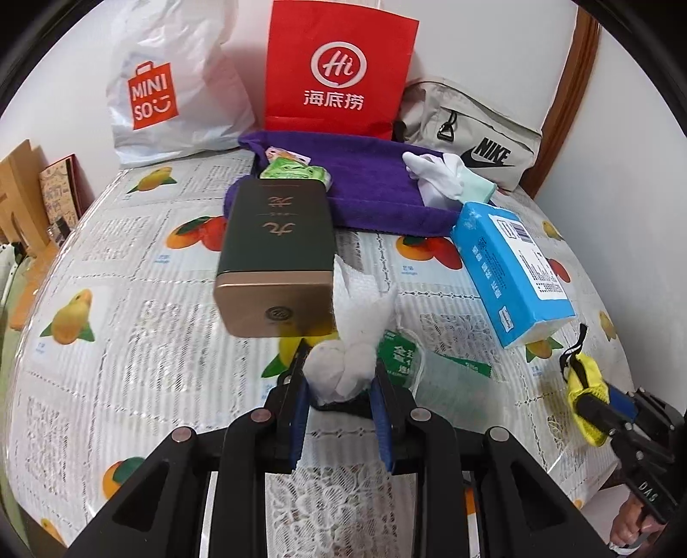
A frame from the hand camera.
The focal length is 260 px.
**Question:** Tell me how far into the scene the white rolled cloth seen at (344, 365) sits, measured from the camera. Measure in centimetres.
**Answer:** It's 10 centimetres away.

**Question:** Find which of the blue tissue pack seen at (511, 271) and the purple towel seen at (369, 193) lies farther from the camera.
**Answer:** It would be the purple towel.

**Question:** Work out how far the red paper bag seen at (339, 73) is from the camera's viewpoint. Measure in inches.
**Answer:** That's 12 inches.

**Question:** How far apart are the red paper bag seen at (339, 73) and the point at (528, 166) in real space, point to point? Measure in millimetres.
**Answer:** roughly 446 millimetres

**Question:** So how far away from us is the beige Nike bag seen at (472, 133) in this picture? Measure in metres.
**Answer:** 0.37 metres.

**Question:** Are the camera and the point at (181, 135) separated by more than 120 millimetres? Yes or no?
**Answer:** yes

